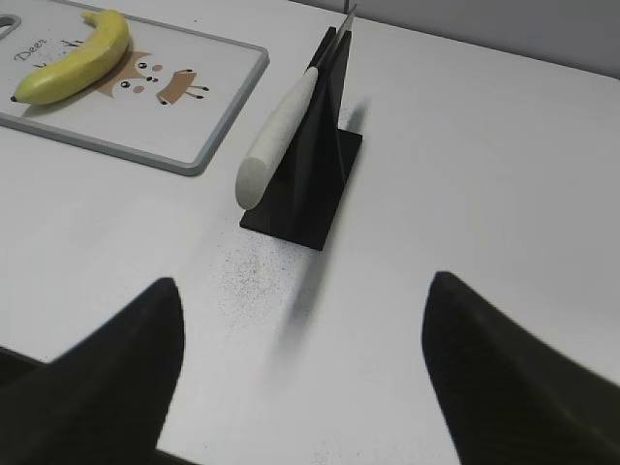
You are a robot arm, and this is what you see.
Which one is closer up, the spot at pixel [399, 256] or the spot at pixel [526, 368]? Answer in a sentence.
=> The spot at pixel [526, 368] is nearer.
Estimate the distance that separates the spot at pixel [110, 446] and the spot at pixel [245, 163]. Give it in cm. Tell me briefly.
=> Estimated: 20.3 centimetres.
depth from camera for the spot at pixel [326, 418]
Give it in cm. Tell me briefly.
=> Around 32.9 centimetres.
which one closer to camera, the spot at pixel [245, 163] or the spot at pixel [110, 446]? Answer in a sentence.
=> The spot at pixel [110, 446] is nearer the lens.
